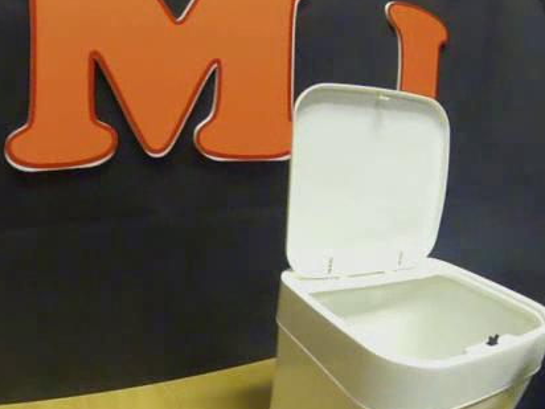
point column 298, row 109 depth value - 0.378m
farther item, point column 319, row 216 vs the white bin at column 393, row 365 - Point column 319, row 216
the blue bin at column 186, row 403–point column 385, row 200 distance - Blue bin not visible
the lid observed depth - 0.425m
